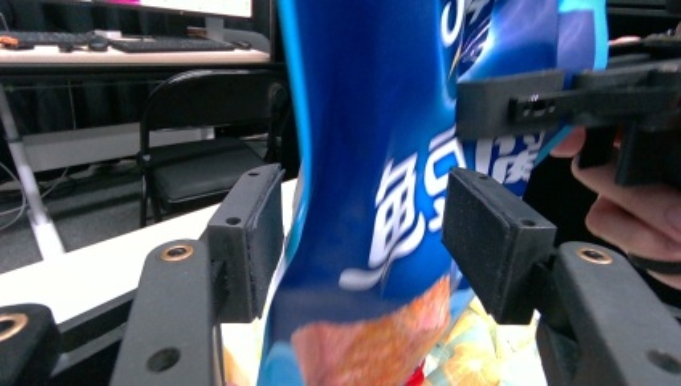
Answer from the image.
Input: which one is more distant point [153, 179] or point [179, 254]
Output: point [153, 179]
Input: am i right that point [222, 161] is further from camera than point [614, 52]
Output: yep
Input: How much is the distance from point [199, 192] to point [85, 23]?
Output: 1190 mm
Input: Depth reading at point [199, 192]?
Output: 1049 mm
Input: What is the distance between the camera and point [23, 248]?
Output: 1301 mm
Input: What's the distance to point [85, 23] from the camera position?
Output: 1576 mm
